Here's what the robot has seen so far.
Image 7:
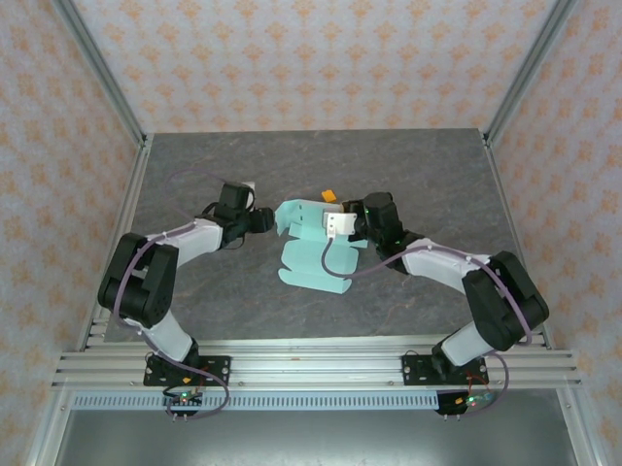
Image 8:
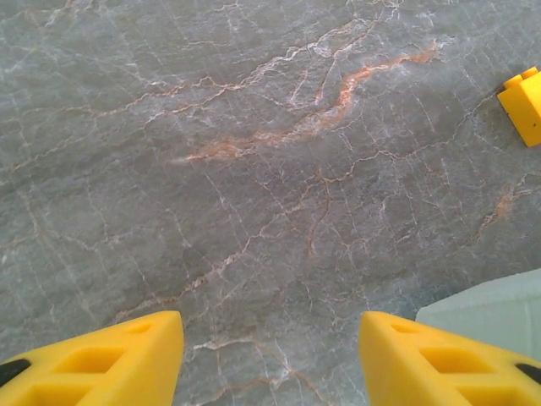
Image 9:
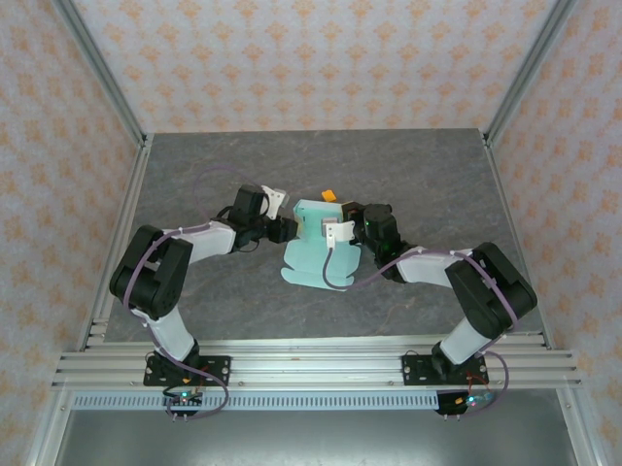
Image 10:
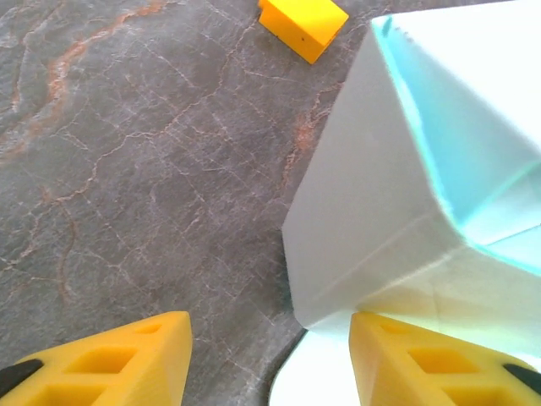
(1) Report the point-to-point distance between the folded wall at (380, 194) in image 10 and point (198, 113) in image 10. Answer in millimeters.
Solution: 113
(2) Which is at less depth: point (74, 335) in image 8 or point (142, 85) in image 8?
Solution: point (74, 335) in image 8
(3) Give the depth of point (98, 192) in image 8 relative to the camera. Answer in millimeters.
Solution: 136
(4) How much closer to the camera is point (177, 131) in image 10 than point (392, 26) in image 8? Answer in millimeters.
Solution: 48
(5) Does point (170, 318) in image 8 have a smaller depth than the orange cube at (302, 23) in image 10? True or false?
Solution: True.
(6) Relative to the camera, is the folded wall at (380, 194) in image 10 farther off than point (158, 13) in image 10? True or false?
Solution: False.
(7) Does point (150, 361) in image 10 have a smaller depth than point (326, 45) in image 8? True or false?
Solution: True.
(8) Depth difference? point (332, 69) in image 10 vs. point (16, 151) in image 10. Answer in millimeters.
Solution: 65
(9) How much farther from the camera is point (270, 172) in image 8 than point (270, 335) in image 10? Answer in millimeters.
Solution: 21
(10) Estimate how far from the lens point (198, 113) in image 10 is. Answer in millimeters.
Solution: 156
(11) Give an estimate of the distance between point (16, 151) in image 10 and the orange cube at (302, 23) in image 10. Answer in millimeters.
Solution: 144
